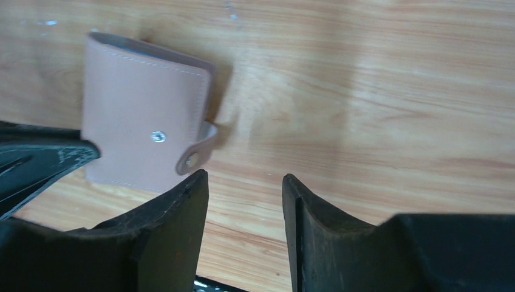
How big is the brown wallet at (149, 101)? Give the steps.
True span: about 10.2 cm
Opposite edges: (145, 189), (153, 45)
Span in pixels = sqrt((153 - 145)^2 + (189 - 45)^2) = 144 px
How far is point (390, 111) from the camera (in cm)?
15.3
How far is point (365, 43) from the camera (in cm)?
14.4
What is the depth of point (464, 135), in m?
0.147
